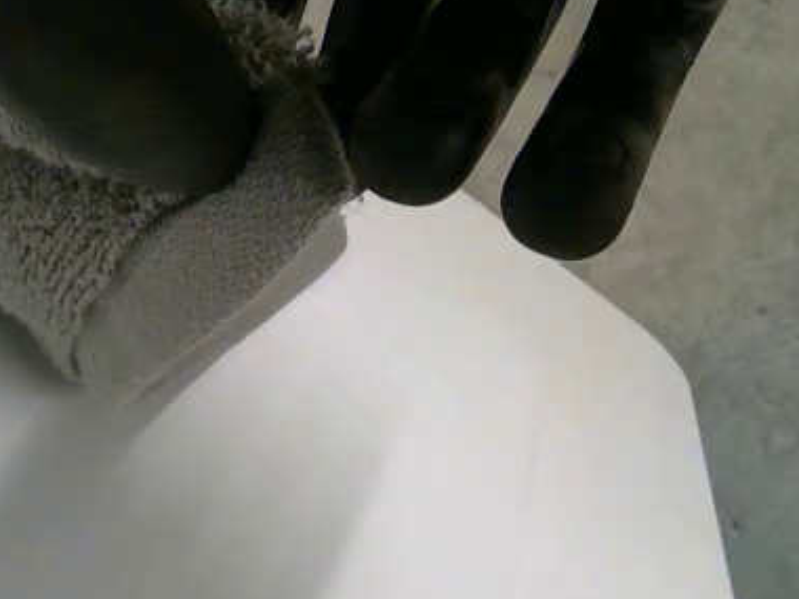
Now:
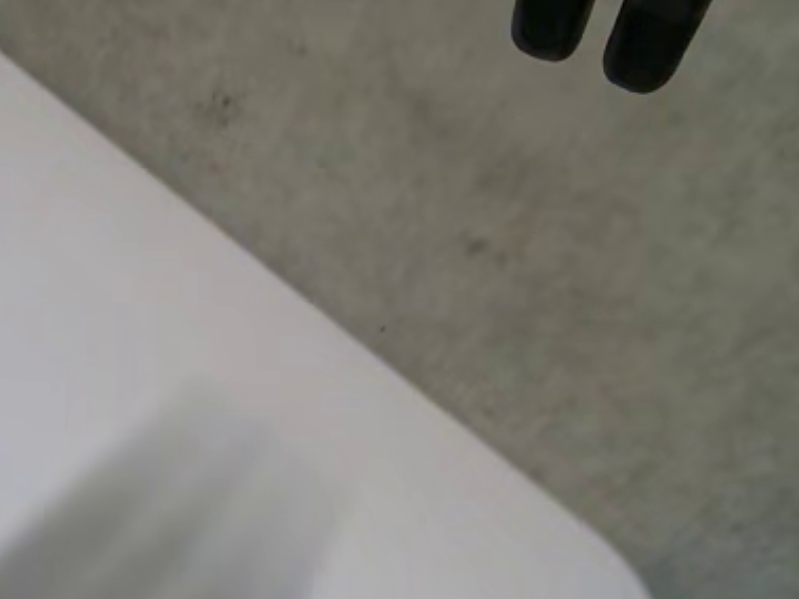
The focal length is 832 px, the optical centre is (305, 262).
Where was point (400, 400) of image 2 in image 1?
[460, 204]
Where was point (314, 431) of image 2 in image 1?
[391, 213]
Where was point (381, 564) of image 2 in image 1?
[455, 307]
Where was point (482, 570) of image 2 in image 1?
[538, 326]
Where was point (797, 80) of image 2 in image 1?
out of view
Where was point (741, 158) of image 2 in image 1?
out of view
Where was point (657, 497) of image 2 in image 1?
[691, 286]
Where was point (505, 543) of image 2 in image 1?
[557, 312]
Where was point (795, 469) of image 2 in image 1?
out of view
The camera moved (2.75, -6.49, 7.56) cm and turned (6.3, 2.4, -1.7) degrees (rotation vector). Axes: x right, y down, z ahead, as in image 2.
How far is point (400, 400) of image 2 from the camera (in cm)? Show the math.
Match in image 1: (460, 204)
Lens distortion: small
Corrected for the turn = (460, 204) rotated by (-6.3, -2.4, 1.7) degrees = (424, 300)
Parallax in y = 300 - 400 = -100 px
Pixels from centre = 300 - 262 = 38 px
Depth = (focal length · move down - pixels from centre · move ahead) / parallax = (832 · (-6.49) - 38 · 7.56) / (-100) = (-5399.68 - 287.28) / (-100) = -5686.96 / (-100) = 56.9 cm
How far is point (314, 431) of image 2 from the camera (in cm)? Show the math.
Match in image 1: (391, 213)
Lens distortion: small
Corrected for the turn = (391, 213) rotated by (-6.3, -2.4, 1.7) degrees = (356, 307)
Parallax in y = 307 - 431 = -124 px
Pixels from centre = 307 - 262 = 45 px
Depth = (focal length · move down - pixels from centre · move ahead) / parallax = (832 · (-6.49) - 45 · 7.56) / (-124) = (-5399.68 - 340.2) / (-124) = -5739.88 / (-124) = 46.3 cm
